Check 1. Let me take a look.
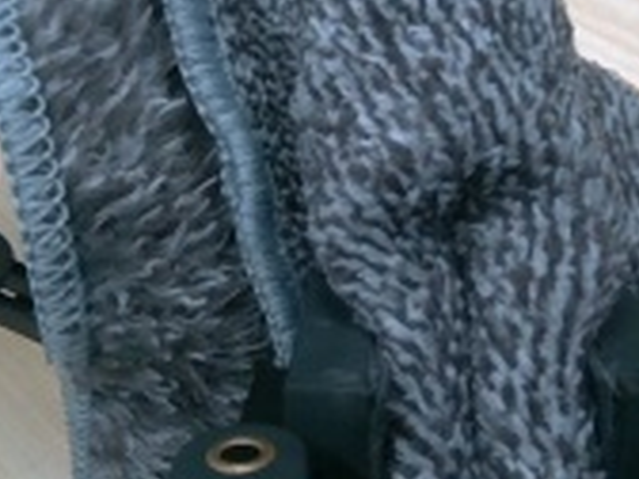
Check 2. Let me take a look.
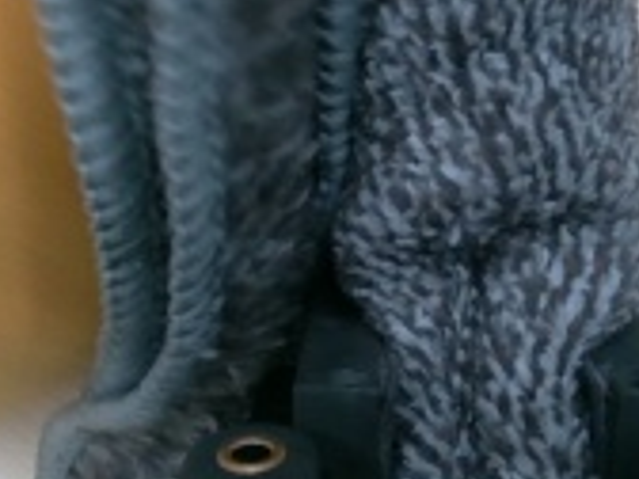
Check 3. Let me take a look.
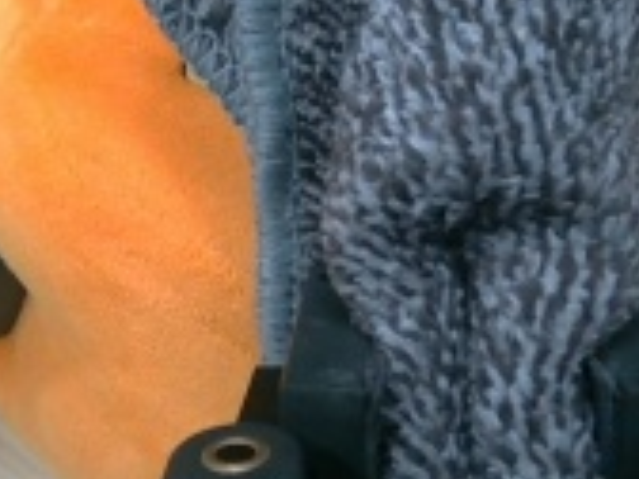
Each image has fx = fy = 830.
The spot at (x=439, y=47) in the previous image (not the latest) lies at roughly 0.07 meters from the camera.
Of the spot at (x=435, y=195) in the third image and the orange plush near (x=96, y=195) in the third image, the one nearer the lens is the spot at (x=435, y=195) in the third image.
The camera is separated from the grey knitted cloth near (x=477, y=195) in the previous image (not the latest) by 0.08 meters.
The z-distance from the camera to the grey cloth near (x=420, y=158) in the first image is 0.08 meters.
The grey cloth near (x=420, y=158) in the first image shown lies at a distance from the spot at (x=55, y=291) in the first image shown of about 0.05 meters.
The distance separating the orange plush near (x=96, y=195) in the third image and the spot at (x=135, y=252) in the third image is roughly 0.02 meters.
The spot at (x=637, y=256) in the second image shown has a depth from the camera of 0.08 meters.
